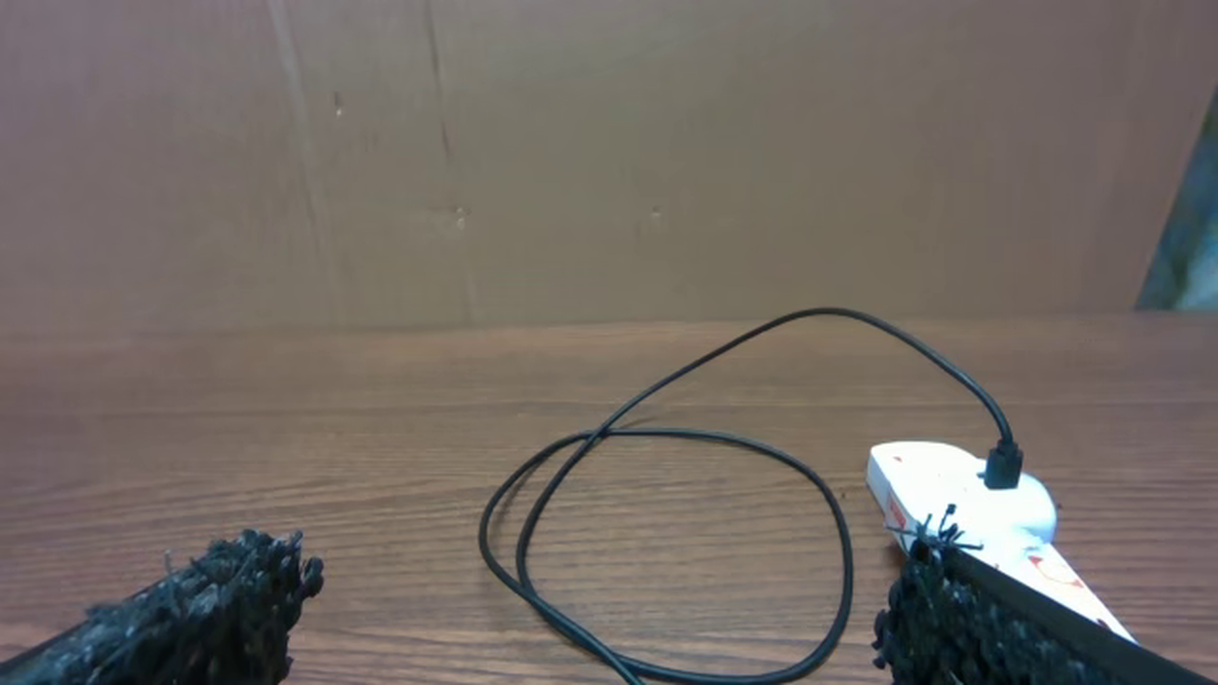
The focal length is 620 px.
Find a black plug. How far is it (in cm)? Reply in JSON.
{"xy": [1003, 465], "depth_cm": 28.7}
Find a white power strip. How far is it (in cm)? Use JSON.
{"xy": [923, 474], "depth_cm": 31.9}
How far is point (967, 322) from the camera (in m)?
0.593
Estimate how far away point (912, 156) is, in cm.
55.9
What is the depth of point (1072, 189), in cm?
56.2
